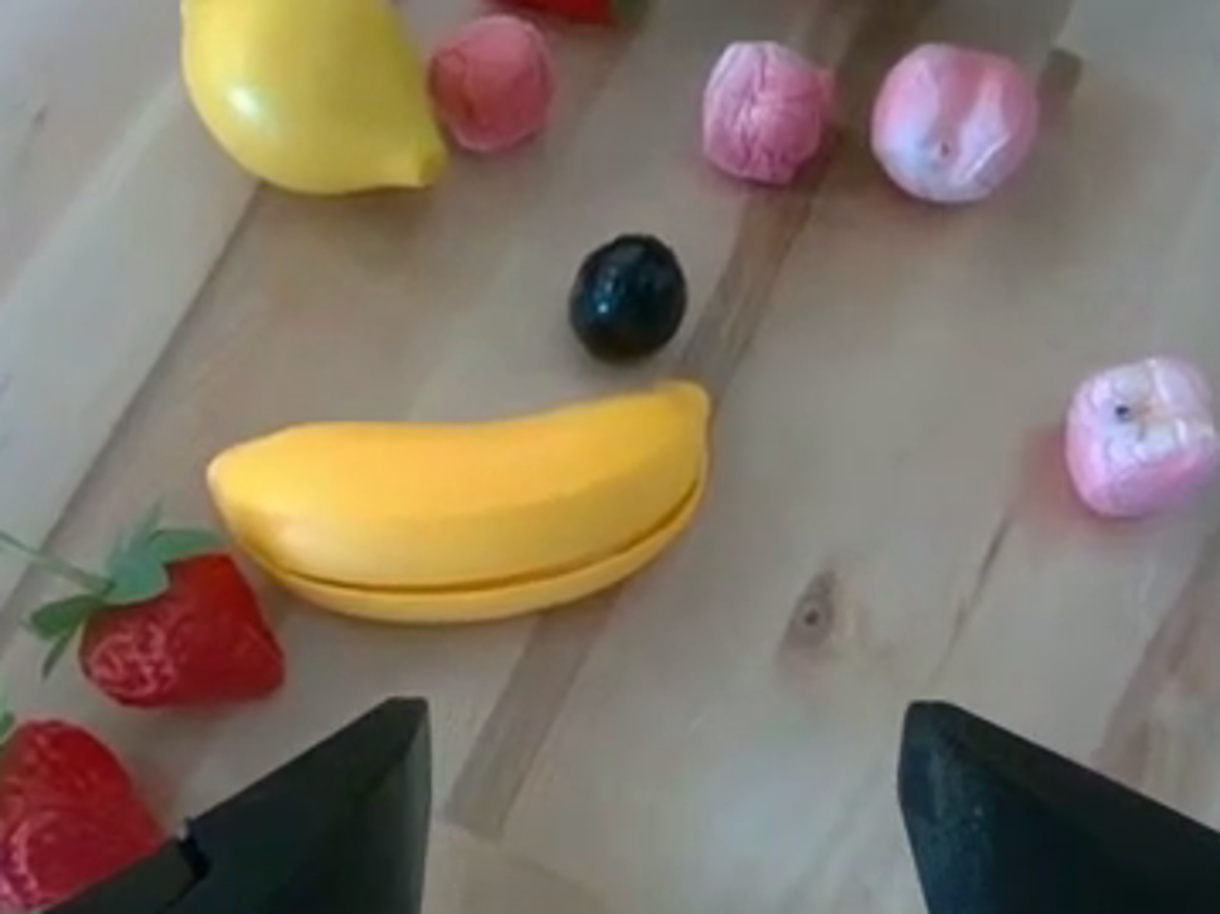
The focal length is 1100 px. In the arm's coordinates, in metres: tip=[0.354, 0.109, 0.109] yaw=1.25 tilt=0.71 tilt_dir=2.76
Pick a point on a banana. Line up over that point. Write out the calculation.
Banana: pixel (429, 524)
Spot straight below the gripper: (597, 851)
Offset right in the image ≈ -0.031 m
Offset up in the image ≈ 0.051 m
Image right, in the arm's axes = (cos(yaw), sin(yaw)) = (cos(1.25), sin(1.25)) = (0.315, 0.949)
Image up, in the arm's axes = (-sin(yaw), cos(yaw)) = (-0.949, 0.315)
Move = offset right × image right + offset up × image up = -0.031 × (0.315, 0.949) + 0.051 × (-0.949, 0.315) = (-0.058, -0.013) m
Target = tip + move = (0.354, 0.109) + (-0.058, -0.013) = (0.296, 0.096) m
Length of the move = √((-0.058)² + (-0.013)²) = 0.059 m
Already lined up (within 0.02 m)? 0.059 ≥ 0.02, so no
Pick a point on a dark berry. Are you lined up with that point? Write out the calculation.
Dark berry: pixel (633, 287)
Spot straight below the gripper: (597, 851)
Offset right in the image ≈ 0.005 m
Offset up in the image ≈ 0.104 m
Image right, in the arm's axes = (cos(yaw), sin(yaw)) = (cos(1.25), sin(1.25)) = (0.315, 0.949)
Image up, in the arm's axes = (-sin(yaw), cos(yaw)) = (-0.949, 0.315)
Move = offset right × image right + offset up × image up = 0.005 × (0.315, 0.949) + 0.104 × (-0.949, 0.315) = (-0.097, 0.038) m
Target = tip + move = (0.354, 0.109) + (-0.097, 0.038) = (0.257, 0.147) m
Length of the move = √((-0.097)² + 0.038²) = 0.104 m
Lined up (within 0.02 m)? 0.104 ≥ 0.02, so no
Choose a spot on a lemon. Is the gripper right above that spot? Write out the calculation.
Lemon: pixel (300, 52)
Spot straight below the gripper: (597, 851)
Offset right in the image ≈ -0.058 m
Offset up in the image ≈ 0.141 m
Image right, in the arm's axes = (cos(yaw), sin(yaw)) = (cos(1.25), sin(1.25)) = (0.315, 0.949)
Image up, in the arm's axes = (-sin(yaw), cos(yaw)) = (-0.949, 0.315)
Move = offset right × image right + offset up × image up = -0.058 × (0.315, 0.949) + 0.141 × (-0.949, 0.315) = (-0.152, -0.011) m
Target = tip + move = (0.354, 0.109) + (-0.152, -0.011) = (0.202, 0.098) m
Length of the move = √((-0.152)² + (-0.011)²) = 0.152 m
Lined up (within 0.02 m)? 0.152 ≥ 0.02, so no
